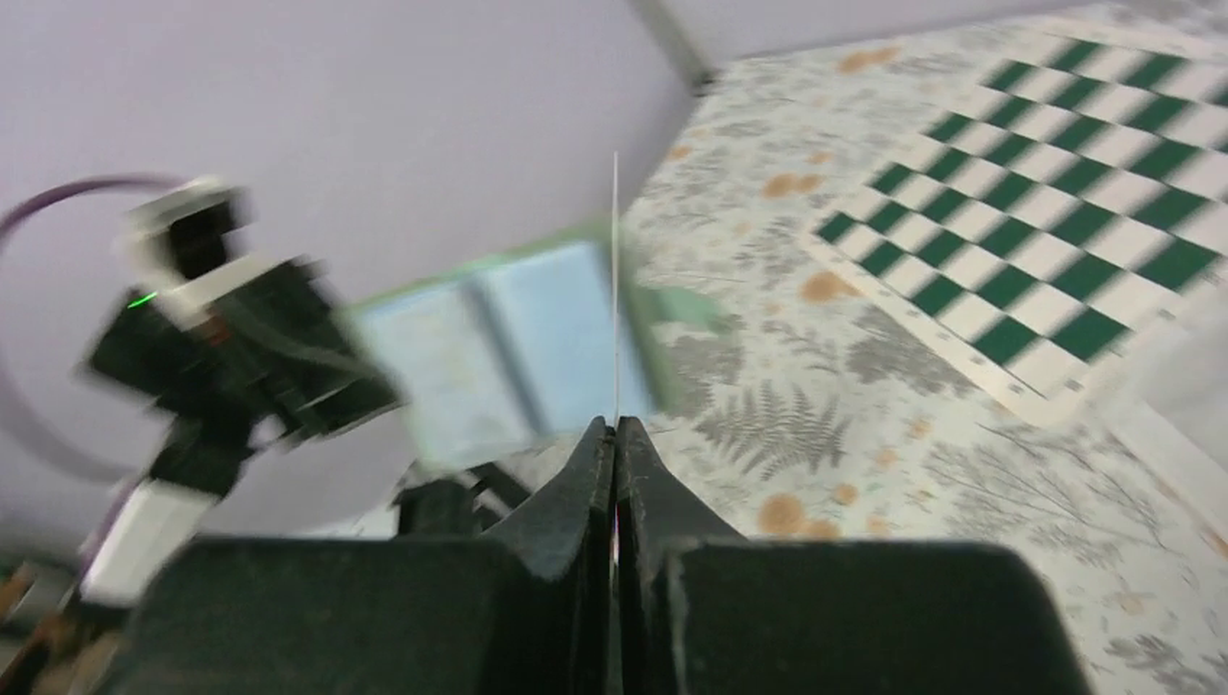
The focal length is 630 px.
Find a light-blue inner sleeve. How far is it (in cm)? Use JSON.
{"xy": [423, 332], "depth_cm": 31.2}
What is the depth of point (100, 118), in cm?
61.8
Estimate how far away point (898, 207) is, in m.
0.617
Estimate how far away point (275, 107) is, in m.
0.705
